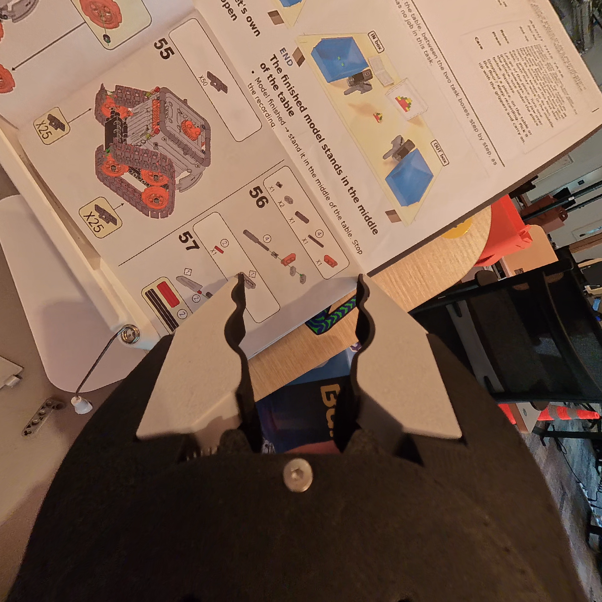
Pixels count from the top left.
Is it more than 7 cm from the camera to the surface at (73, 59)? Yes
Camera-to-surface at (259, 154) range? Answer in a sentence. The distance from the camera to the surface at (259, 154) is 14.8 cm.
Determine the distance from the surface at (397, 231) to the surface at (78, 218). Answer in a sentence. The distance from the surface at (397, 231) to the surface at (78, 218) is 18.4 cm.
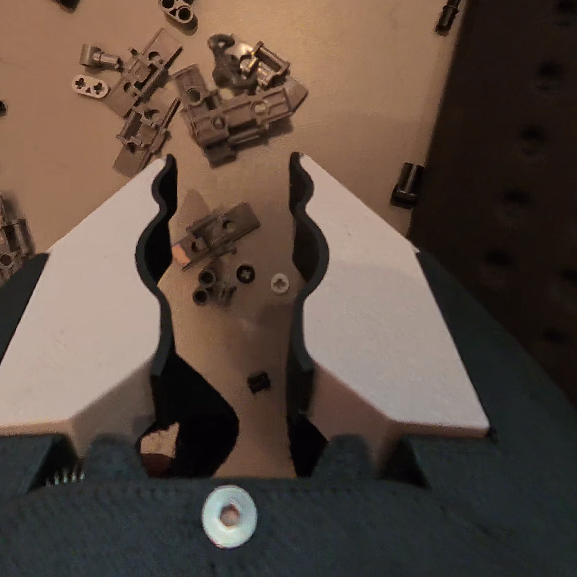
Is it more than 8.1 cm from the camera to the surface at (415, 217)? Yes
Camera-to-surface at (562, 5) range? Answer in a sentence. The distance from the camera to the surface at (562, 5) is 14.6 cm.
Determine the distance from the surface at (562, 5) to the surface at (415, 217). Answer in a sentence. The distance from the surface at (562, 5) to the surface at (415, 217) is 8.4 cm.
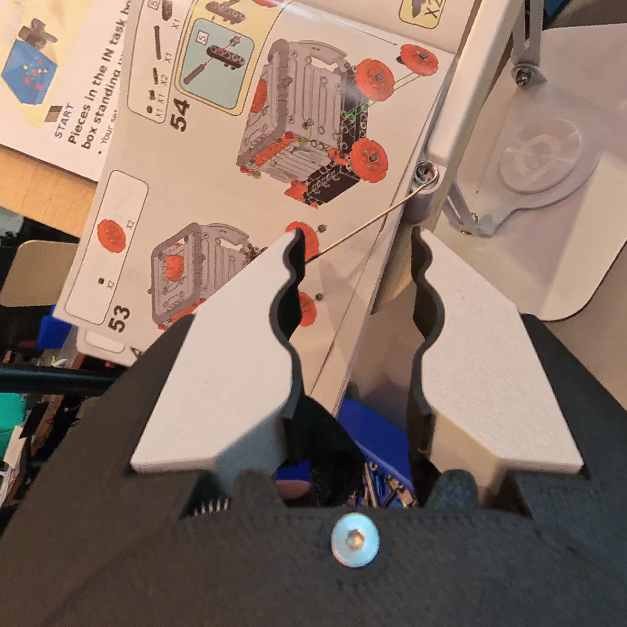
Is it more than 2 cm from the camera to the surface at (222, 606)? Yes
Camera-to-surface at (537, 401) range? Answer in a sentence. The distance from the camera to the surface at (537, 401) is 6.9 cm.
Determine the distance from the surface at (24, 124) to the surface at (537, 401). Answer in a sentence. The distance from the surface at (24, 124) to the surface at (537, 401) is 23.1 cm.
